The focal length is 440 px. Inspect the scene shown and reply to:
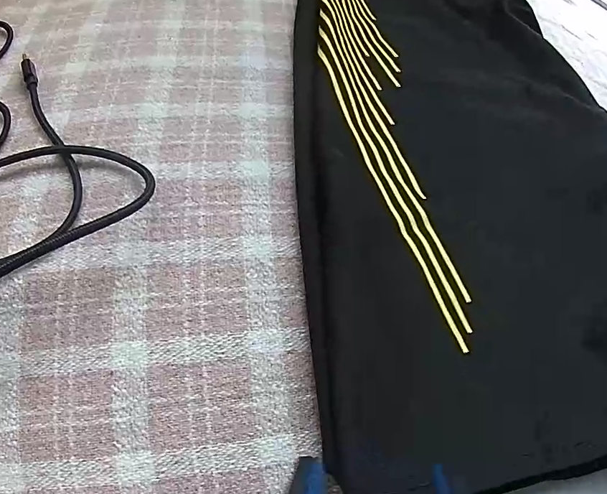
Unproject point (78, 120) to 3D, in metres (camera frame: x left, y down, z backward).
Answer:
(0.109, -0.066, -0.190)

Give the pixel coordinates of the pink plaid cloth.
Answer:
(134, 296)

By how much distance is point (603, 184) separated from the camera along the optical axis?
237 mm

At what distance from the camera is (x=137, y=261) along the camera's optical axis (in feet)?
0.537

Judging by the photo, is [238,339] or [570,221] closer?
[238,339]

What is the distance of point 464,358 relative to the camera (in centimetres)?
16.8

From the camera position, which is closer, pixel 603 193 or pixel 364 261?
pixel 364 261

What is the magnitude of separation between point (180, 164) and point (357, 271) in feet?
0.297

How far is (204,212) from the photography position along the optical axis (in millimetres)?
180

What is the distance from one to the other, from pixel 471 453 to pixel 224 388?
9.7cm

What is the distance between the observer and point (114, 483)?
0.123 meters

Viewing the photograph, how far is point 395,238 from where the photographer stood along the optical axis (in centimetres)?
18.9

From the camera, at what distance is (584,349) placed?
0.576ft

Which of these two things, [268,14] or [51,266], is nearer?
[51,266]

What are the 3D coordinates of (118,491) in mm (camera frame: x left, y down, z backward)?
(65, 76, -122)

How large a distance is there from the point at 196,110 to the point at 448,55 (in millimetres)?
175

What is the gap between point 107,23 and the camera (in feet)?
0.754

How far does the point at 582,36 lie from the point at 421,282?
0.492 m
